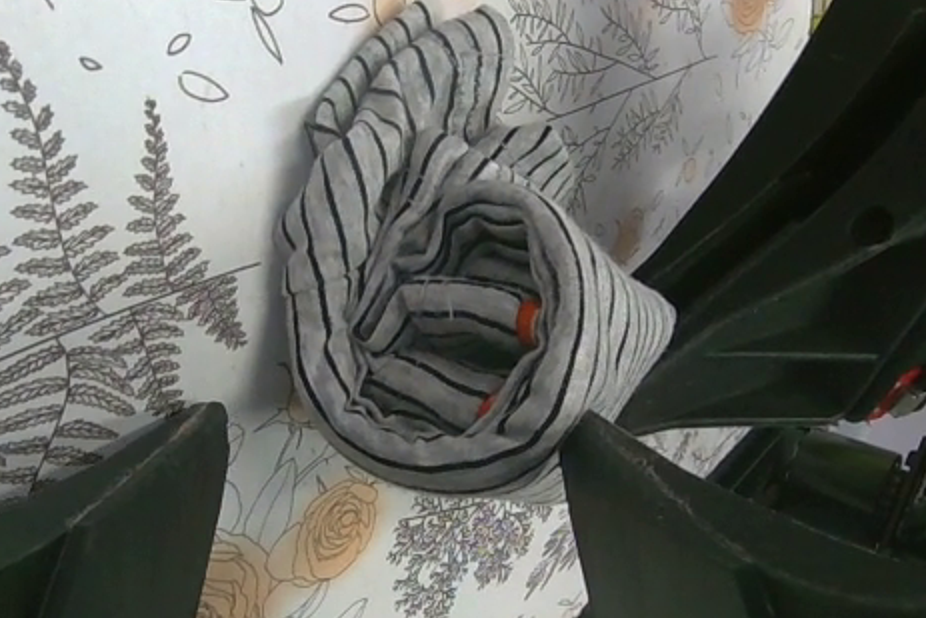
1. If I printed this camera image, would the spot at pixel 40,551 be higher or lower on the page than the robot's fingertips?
The spot at pixel 40,551 is lower in the camera image.
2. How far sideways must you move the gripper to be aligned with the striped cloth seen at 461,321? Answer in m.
About 0.013 metres right.
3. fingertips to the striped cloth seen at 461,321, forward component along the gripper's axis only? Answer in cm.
Still 1.1 centimetres.
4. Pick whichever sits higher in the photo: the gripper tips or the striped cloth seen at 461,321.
In the photo, the striped cloth seen at 461,321 appears higher than the gripper tips.
